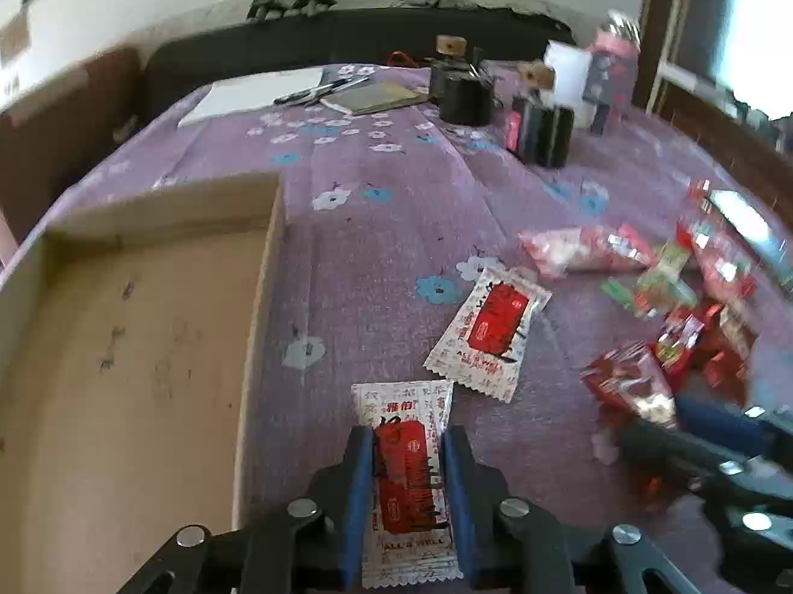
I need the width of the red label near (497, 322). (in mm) Something like 19 mm.
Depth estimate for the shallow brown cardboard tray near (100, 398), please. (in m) Maybe 0.132 m.
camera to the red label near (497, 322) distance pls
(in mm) The red label near (497, 322) sits about 164 mm away.
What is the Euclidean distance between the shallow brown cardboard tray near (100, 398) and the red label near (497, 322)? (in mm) Around 192 mm, point to point.
